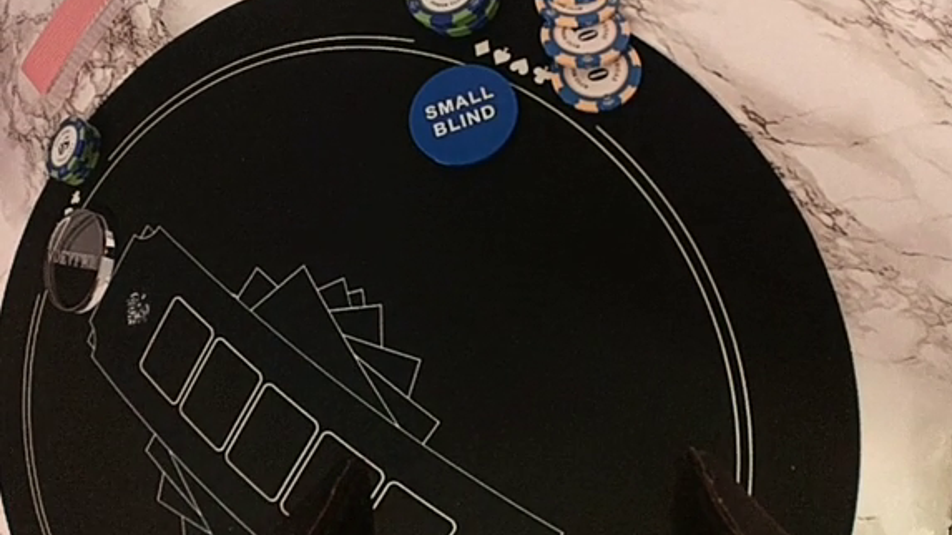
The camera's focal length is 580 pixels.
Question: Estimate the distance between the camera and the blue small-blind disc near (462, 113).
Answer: 24.9 centimetres

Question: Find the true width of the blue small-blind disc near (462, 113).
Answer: 4.9 centimetres

